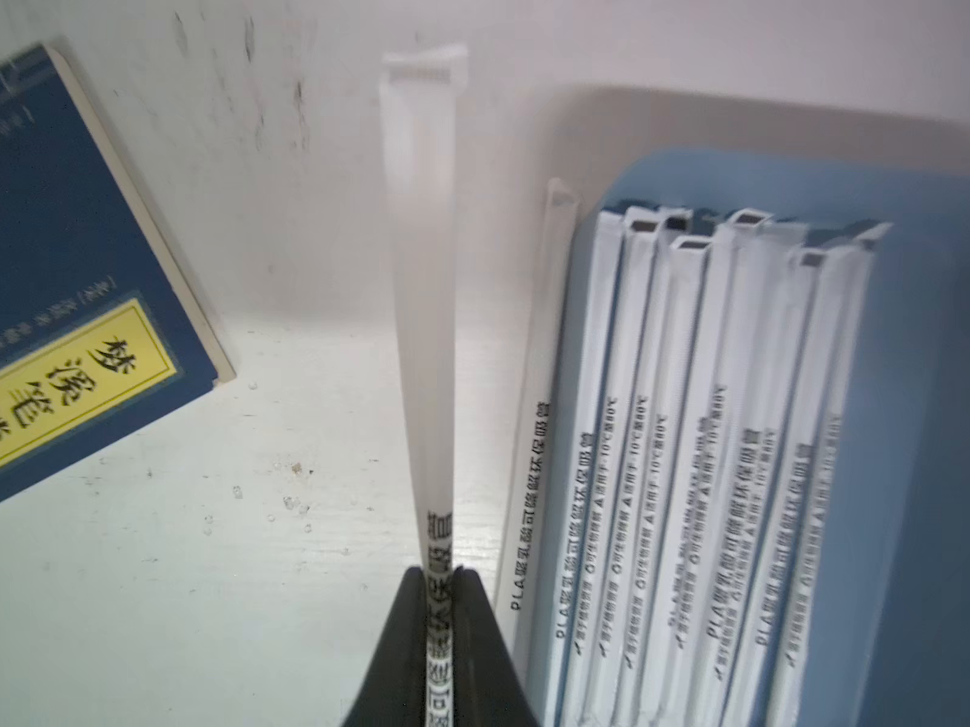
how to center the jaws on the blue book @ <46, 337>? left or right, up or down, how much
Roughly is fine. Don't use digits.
Left: fifteen centimetres, then up: two centimetres.

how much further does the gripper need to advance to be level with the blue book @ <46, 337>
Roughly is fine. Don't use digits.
Eight centimetres.

